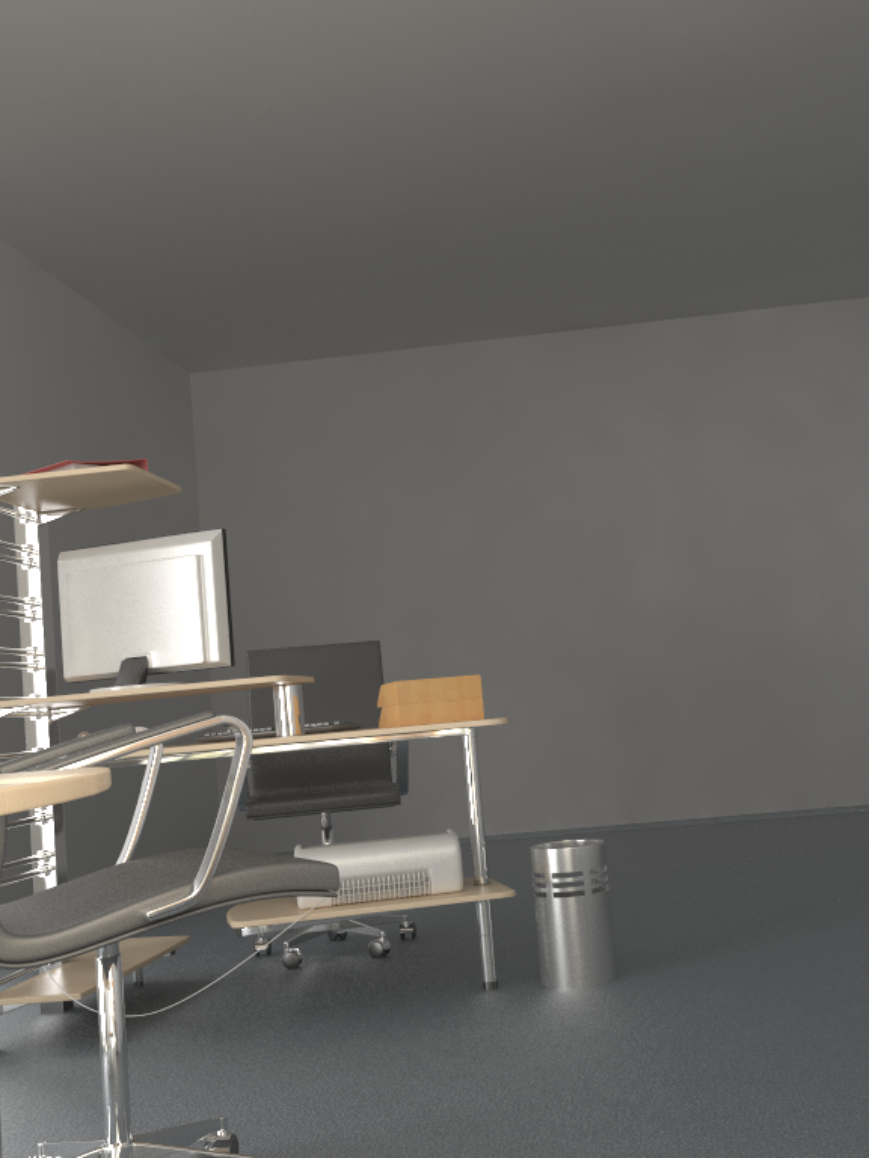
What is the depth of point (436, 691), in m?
3.565
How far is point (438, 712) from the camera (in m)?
3.560
